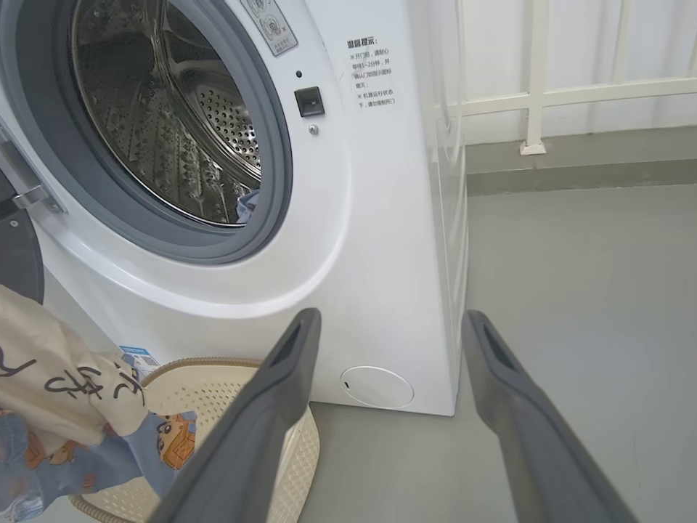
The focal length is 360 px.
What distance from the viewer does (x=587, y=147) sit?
93.2 cm

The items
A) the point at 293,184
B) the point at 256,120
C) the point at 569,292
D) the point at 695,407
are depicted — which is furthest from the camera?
the point at 569,292

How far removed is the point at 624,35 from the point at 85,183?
1.150 metres

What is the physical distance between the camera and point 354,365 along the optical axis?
47.9 cm

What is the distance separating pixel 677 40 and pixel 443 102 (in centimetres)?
91.8

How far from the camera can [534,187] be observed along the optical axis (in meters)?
0.930

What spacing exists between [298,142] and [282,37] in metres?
0.083

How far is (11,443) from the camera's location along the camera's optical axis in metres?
0.287

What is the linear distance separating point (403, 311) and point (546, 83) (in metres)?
0.893

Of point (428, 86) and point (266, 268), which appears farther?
point (266, 268)

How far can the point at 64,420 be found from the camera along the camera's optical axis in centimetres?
30.6

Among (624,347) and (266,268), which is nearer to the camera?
(266,268)

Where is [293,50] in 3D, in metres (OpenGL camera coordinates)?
(-0.043, 0.165, -0.280)

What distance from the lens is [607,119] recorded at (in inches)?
37.15

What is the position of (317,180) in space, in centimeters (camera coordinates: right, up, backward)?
(-2.9, 7.8, -34.7)

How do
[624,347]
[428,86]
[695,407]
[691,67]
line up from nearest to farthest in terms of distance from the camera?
[428,86] → [695,407] → [624,347] → [691,67]

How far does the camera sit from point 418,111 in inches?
10.34

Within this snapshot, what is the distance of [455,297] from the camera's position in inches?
18.54

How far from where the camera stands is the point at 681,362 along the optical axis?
1.561 feet

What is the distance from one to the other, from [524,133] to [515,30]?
28.4 cm

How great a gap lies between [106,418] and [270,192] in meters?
0.248

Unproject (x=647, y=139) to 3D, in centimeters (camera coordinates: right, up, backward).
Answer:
(82.8, 34.1, -89.3)

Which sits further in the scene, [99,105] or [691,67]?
[691,67]
